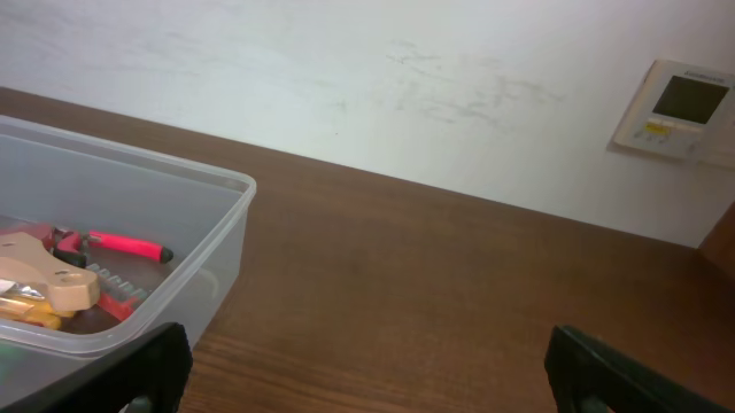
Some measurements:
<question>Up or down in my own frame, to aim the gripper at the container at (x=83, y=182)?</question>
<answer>down</answer>
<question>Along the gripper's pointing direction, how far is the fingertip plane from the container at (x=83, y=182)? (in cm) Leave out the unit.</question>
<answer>23.7</answer>
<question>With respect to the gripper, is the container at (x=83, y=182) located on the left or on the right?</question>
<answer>left</answer>
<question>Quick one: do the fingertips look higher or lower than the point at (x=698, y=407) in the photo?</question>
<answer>higher</answer>
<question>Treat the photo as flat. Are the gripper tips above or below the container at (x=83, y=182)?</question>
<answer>below</answer>
